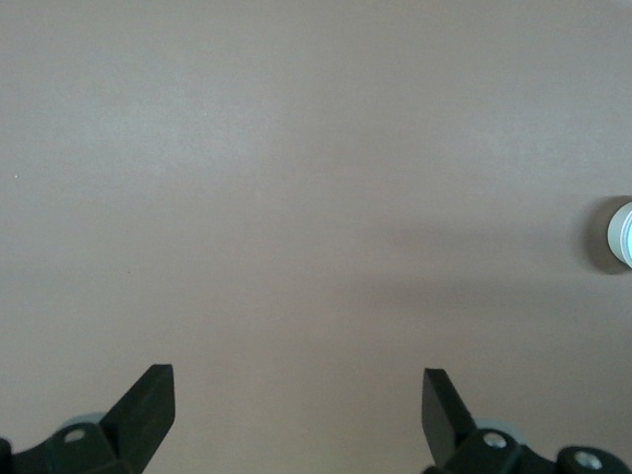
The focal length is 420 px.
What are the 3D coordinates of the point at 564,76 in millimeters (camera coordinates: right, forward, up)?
(359, 594, 231)

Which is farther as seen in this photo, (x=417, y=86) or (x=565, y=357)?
(x=565, y=357)

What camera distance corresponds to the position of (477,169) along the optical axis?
2.003 feet

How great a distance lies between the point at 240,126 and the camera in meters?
0.602

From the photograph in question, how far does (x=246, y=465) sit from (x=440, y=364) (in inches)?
13.51

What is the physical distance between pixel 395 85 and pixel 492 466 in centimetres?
57.2

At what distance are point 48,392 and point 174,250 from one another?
0.297 metres

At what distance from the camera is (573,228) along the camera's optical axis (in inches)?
24.45

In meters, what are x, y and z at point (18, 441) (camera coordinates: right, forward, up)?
(-0.459, 0.660, -0.315)

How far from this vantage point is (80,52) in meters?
0.589

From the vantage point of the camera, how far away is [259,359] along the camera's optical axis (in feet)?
2.116

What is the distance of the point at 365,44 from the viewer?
0.589 m

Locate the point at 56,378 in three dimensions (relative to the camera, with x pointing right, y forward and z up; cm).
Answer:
(-39.5, 64.8, -21.5)

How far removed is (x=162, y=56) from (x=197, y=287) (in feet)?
1.091

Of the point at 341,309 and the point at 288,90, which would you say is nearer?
the point at 288,90

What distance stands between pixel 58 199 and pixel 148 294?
0.188 m

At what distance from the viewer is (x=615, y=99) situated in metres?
0.598

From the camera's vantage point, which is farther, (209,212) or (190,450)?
(190,450)

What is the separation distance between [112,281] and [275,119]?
0.337m

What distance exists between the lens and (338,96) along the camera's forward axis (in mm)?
598

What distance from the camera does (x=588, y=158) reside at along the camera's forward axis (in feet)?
1.996
